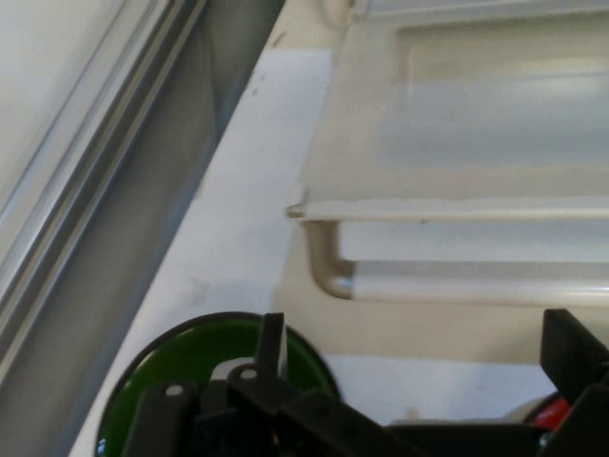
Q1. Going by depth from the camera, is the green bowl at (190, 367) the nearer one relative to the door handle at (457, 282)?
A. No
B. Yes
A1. A

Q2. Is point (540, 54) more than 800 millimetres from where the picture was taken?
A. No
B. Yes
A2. A

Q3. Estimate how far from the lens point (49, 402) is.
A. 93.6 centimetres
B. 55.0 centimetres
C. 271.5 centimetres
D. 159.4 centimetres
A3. B

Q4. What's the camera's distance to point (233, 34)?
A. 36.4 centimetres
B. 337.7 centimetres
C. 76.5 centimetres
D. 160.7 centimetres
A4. C

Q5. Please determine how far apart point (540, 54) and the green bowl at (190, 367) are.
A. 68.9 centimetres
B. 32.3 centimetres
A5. B

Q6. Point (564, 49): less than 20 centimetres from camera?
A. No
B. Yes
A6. A

